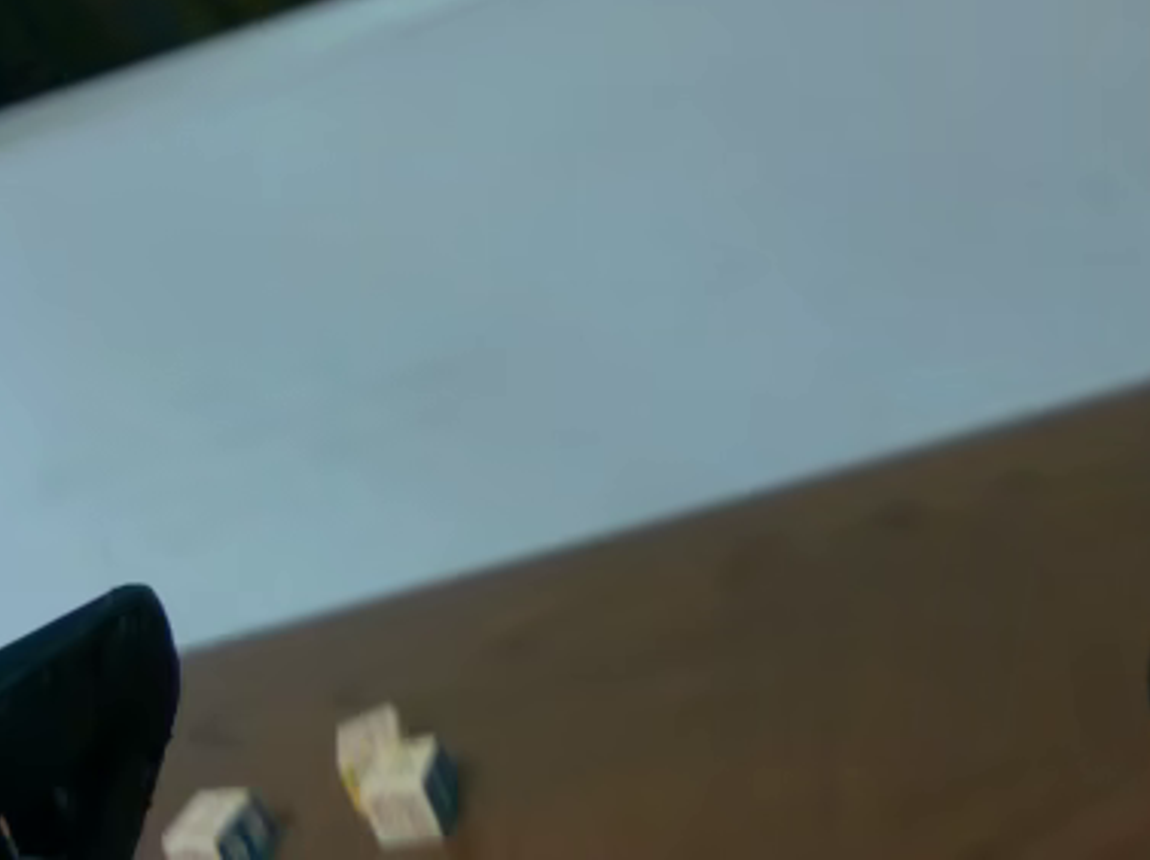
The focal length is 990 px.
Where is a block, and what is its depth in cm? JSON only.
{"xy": [413, 800], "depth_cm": 43.0}
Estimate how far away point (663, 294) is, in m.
0.61
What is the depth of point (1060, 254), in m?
0.61
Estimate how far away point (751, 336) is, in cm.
61.9
